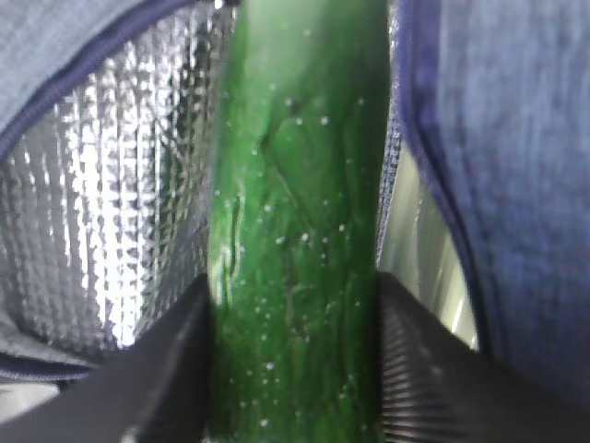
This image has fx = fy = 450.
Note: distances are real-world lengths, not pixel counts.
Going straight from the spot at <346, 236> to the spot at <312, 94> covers 30 mm.
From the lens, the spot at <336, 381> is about 92 mm away.
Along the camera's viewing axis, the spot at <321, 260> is 93 mm out.
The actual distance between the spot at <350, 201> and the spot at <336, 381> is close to 37 mm.
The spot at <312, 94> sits 91 mm from the camera.
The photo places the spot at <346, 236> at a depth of 94 mm.
